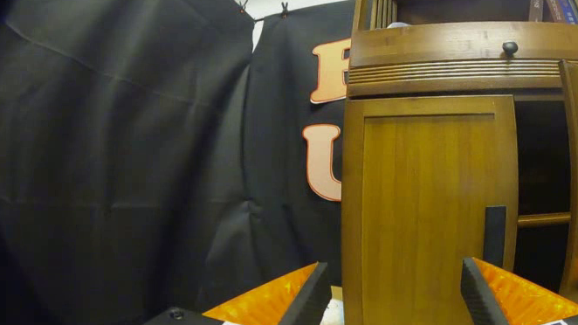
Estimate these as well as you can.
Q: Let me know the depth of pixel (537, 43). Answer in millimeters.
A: 284
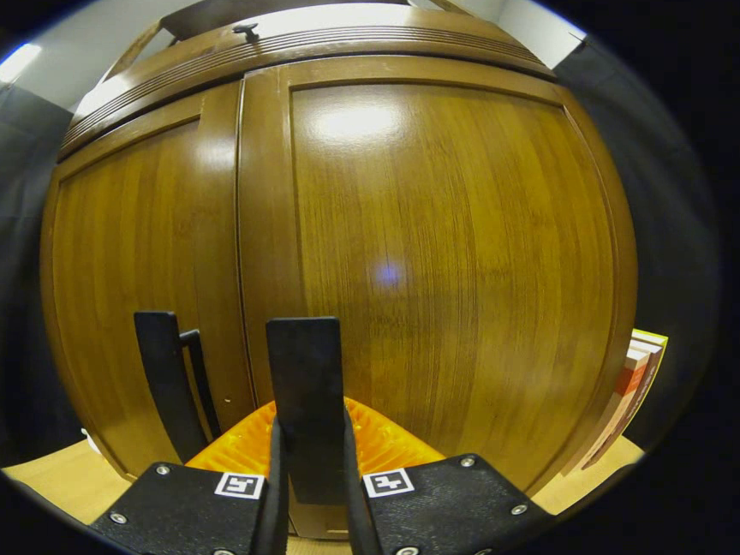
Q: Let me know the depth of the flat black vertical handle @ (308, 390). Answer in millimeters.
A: 116
